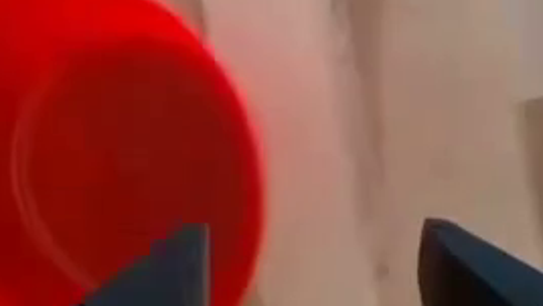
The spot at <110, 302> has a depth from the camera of 2.9 in.
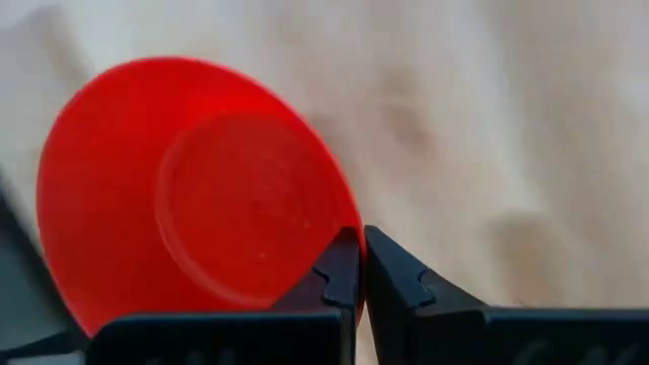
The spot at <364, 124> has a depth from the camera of 7.3 in.
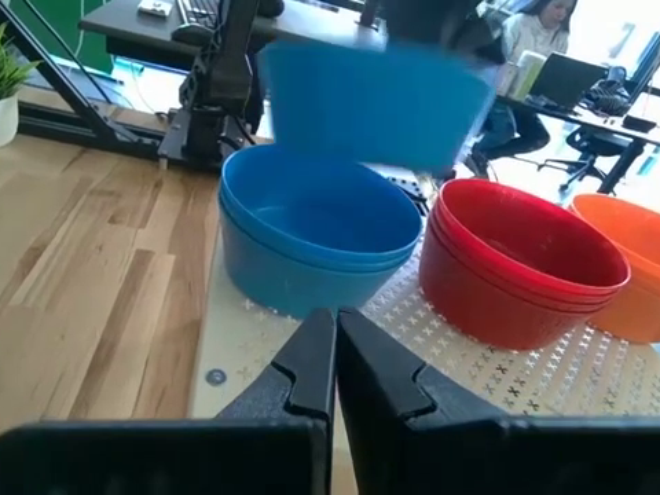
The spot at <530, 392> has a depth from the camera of 10.0 in.
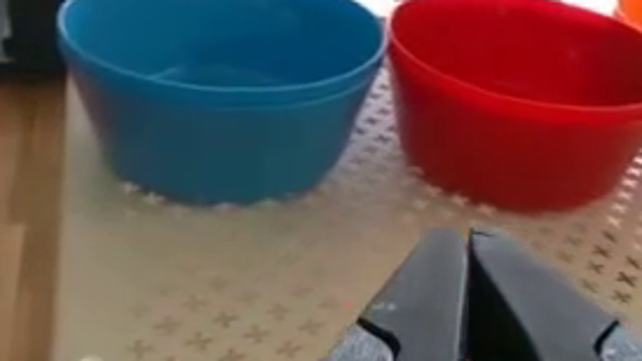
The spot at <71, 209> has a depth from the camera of 10.5 in.
